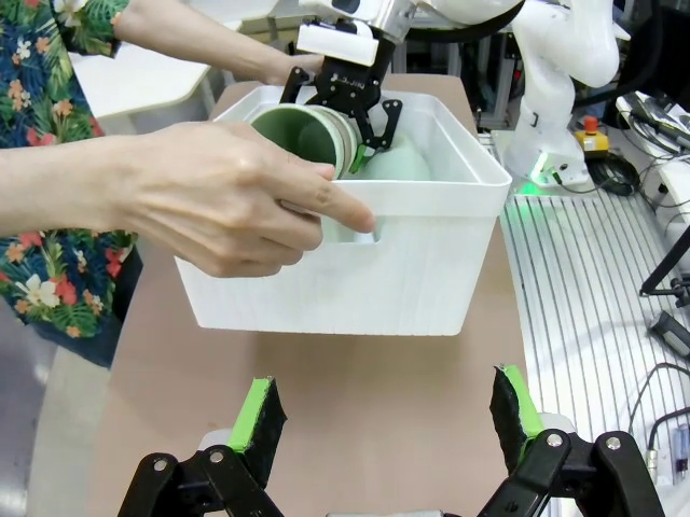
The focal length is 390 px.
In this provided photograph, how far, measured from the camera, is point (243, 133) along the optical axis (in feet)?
0.674

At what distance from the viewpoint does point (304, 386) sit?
491mm

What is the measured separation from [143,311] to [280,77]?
1.360 ft

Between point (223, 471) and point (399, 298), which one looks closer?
point (223, 471)

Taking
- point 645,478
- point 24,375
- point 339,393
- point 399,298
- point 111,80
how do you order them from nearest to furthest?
point 645,478 < point 399,298 < point 339,393 < point 111,80 < point 24,375

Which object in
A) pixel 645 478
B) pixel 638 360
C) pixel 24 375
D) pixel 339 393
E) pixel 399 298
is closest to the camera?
pixel 645 478

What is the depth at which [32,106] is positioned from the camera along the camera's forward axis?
36.4 cm

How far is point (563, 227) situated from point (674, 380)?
1.360 feet

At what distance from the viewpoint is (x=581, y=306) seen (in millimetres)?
665

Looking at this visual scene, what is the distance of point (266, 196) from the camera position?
0.201 metres

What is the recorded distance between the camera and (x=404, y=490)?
0.405 meters

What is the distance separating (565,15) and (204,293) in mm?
718

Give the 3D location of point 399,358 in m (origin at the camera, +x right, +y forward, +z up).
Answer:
(0.070, 0.503, -0.122)

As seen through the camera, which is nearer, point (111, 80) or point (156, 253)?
point (156, 253)

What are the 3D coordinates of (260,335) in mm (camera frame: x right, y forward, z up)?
(-121, 535, -98)

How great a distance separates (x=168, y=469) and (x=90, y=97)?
148.2cm

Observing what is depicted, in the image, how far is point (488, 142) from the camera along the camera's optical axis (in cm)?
94.1

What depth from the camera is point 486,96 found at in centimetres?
202.4

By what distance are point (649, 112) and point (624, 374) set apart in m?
0.774

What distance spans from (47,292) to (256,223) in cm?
48.5

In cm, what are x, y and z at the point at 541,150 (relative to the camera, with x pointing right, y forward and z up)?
(43.9, 78.1, 25.9)

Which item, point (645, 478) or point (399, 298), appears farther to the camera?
point (399, 298)

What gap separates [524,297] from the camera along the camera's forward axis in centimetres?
68.9
